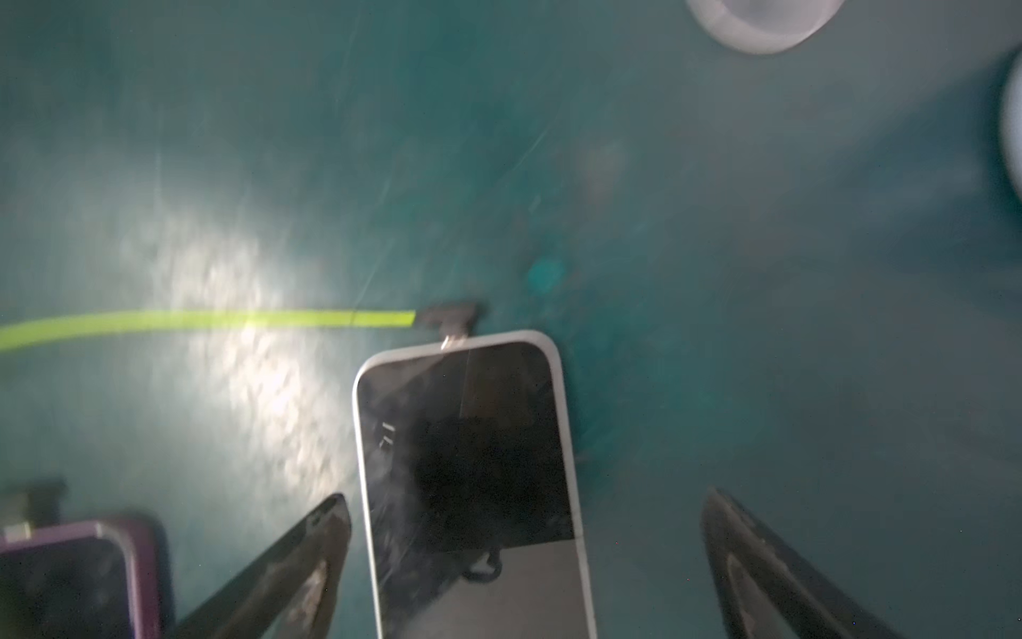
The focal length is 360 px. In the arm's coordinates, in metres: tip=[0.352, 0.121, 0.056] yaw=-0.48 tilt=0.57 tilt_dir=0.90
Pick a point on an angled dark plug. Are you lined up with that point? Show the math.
Angled dark plug: at (448, 317)
Where the gripper would land: (507, 465)
Error right in the picture ≈ -0.024 m
Error up in the picture ≈ 0.053 m
Picture right, in the arm's axes = (cos(yaw), sin(yaw)) = (cos(-0.48), sin(-0.48)) = (0.887, -0.462)
Picture up, in the arm's axes = (-sin(yaw), cos(yaw)) = (0.462, 0.887)
Move = error right × picture right + error up × picture up = -0.024 × (0.887, -0.462) + 0.053 × (0.462, 0.887) = (0.003, 0.058) m
New position = tip + move = (0.352, 0.121) + (0.003, 0.058) = (0.355, 0.179) m
Distance to move = √(0.003² + 0.058²) = 0.058 m
Lined up (within 0.02 m)? 0.058 ≥ 0.02, so no
